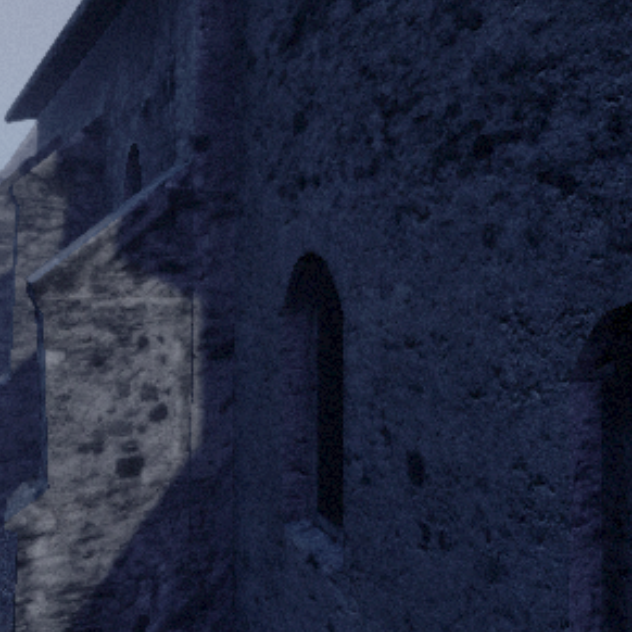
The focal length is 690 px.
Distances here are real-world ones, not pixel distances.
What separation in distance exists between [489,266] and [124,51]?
6.85 meters

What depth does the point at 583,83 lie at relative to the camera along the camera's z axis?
2634 mm

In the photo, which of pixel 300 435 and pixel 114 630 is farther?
pixel 114 630

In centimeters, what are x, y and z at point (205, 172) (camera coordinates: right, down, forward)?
(-96, -129, 613)

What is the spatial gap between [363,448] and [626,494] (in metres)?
1.82

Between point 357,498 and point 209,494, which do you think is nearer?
point 357,498

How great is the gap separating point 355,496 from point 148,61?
527 centimetres

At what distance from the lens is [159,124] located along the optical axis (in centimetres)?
709

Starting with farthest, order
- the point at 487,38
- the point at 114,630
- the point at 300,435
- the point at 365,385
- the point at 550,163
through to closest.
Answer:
1. the point at 114,630
2. the point at 300,435
3. the point at 365,385
4. the point at 487,38
5. the point at 550,163

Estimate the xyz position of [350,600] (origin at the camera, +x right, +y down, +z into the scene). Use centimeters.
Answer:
(25, 179, 467)

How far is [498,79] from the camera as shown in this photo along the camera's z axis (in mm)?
3072

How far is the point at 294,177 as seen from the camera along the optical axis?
201 inches

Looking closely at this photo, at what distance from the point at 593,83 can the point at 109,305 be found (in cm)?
448

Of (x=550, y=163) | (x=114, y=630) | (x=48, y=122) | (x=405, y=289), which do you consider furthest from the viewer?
(x=48, y=122)

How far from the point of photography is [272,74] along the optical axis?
5.38 m

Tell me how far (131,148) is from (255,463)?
14.0 ft

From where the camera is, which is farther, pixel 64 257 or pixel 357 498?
pixel 64 257

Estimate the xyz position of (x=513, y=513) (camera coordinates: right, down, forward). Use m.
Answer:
(0.91, 0.88, 3.21)

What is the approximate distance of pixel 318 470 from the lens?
546 cm

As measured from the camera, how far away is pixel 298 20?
491 centimetres

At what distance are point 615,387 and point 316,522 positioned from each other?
3193mm

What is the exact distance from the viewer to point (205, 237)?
20.4 ft

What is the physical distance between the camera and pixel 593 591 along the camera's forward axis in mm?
3014
